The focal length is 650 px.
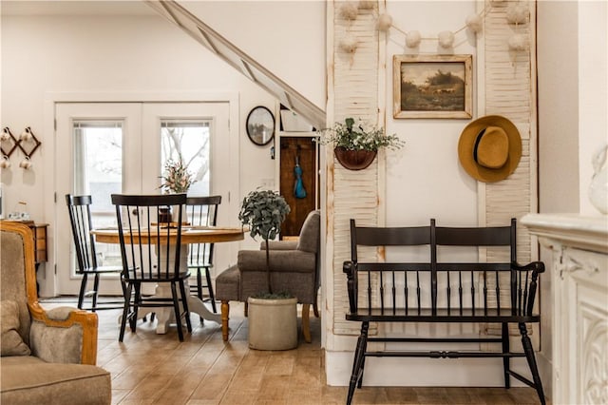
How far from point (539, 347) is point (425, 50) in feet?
5.81

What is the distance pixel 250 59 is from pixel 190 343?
211 cm

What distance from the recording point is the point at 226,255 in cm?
680

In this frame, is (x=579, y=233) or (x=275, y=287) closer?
(x=579, y=233)

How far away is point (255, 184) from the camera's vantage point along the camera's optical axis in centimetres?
675

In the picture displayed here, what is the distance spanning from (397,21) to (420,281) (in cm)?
146

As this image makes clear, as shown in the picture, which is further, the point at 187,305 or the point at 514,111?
the point at 187,305

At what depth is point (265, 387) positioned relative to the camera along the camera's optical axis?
354 centimetres

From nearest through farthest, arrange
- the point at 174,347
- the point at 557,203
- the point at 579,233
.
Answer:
the point at 579,233 → the point at 557,203 → the point at 174,347

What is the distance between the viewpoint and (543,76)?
3523mm

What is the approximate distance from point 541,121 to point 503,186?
409mm

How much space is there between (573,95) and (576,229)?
4.95 ft

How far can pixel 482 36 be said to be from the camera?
142 inches

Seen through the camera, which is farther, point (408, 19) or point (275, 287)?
point (275, 287)

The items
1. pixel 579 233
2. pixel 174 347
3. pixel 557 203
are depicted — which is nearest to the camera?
pixel 579 233

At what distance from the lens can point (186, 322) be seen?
16.6ft

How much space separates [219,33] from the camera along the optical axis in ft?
12.0

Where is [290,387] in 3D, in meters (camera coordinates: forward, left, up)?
(3.54, 0.08, -1.01)

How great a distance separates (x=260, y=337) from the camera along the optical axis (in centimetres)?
441

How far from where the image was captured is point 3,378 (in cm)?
209

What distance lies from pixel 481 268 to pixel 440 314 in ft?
1.09

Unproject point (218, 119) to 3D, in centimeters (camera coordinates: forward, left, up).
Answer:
(676, 88, 86)

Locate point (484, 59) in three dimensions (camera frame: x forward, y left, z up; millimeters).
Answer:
(3617, -1007, 795)
